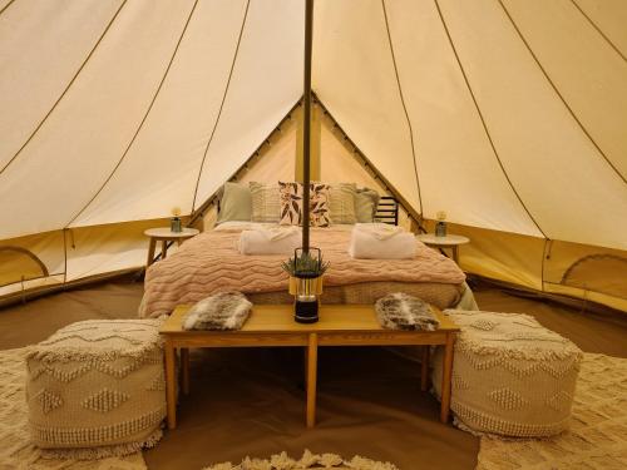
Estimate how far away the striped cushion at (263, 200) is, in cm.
364.5
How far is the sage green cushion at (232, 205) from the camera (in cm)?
375.2
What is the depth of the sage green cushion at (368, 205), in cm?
382.6
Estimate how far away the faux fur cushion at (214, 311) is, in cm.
185.9
